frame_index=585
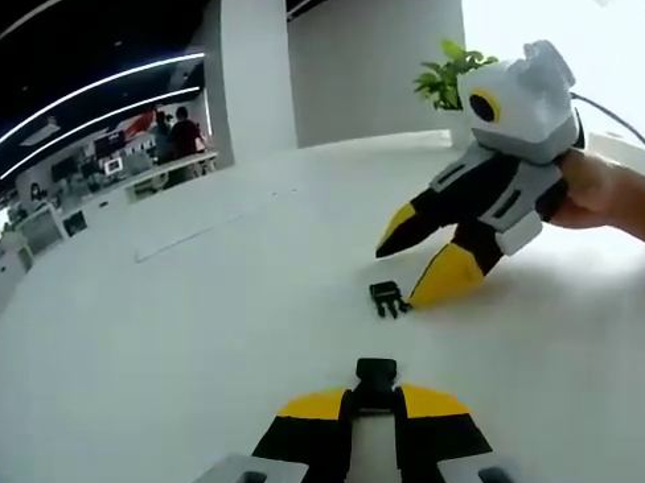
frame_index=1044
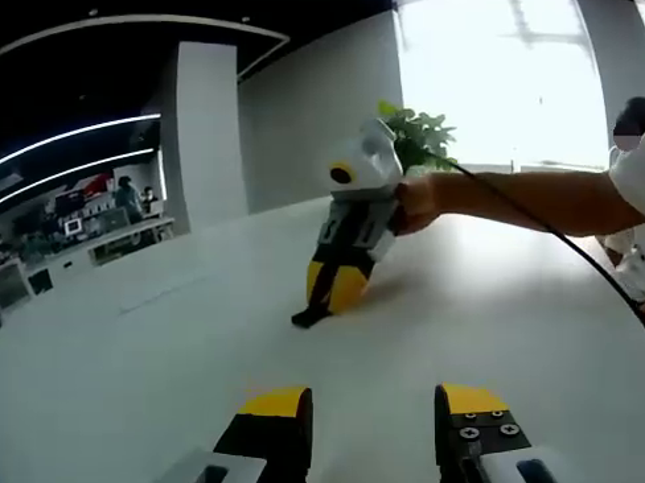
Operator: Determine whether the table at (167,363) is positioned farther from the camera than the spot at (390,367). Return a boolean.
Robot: True
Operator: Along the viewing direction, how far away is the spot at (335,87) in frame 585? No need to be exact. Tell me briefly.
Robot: 284 centimetres or so.
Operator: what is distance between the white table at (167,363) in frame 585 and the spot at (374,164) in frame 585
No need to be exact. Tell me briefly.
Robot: They're about 54 centimetres apart.
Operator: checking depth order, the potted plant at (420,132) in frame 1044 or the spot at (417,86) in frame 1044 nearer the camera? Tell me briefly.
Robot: I'd say the potted plant at (420,132) in frame 1044.
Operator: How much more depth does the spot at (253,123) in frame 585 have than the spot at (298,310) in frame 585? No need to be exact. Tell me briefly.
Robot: Depth difference is 236 centimetres.
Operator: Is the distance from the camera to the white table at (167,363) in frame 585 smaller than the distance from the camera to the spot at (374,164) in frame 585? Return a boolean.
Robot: True
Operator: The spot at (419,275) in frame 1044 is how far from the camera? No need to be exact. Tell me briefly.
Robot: About 32 centimetres from the camera.
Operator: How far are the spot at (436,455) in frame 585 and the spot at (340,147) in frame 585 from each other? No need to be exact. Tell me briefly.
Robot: Estimated: 94 centimetres.
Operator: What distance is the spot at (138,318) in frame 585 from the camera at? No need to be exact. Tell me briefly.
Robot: Maybe 19 centimetres.
